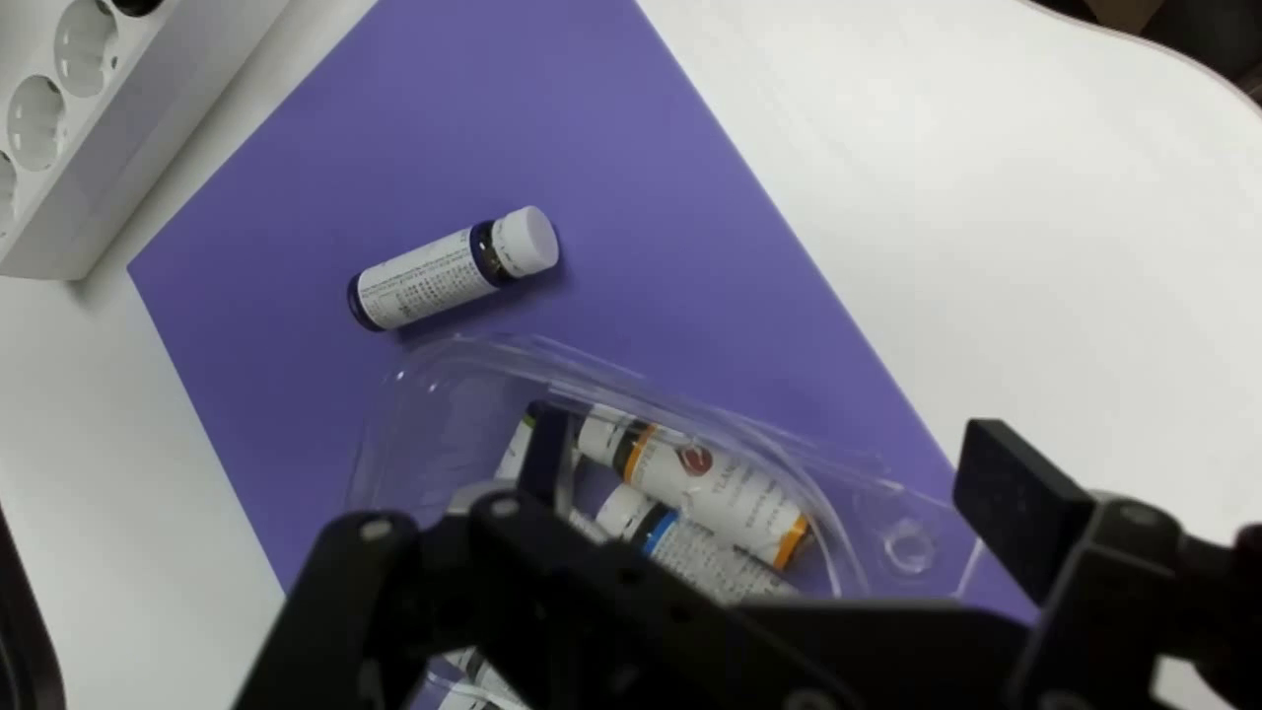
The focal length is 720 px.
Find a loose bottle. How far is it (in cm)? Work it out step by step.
Position in the image: (445, 272)
Edges: (351, 310), (554, 231)
Size in the image = √((554 - 351)² + (310 - 231)²) = 218 px
Real size ≈ 8.3 cm
Distance = focal length × real size / size in the image = 720 × 8.3 / 218 = 27.4 cm
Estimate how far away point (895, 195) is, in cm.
22.3
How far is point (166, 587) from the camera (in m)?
0.347
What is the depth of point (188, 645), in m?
0.343
